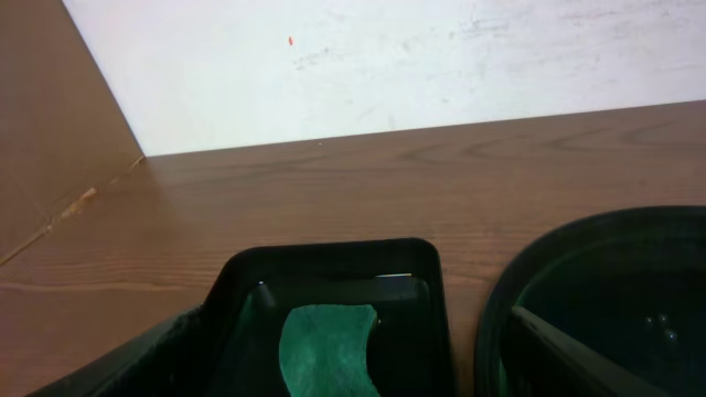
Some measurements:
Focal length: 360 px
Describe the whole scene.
A black tray with a flat green item in it sits beside a larger, rounded dark container on a brown wood-grain surface. A scuffed white wall or panel rises behind them, with a plain brown panel on the left. Dark gripper fingers reach in from the bottom of the view.
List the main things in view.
A black tray, a green item, a rounded dark container, gripper fingers
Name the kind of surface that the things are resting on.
A brown wood-grain surface
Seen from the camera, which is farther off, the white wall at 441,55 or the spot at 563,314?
Farther: the white wall at 441,55
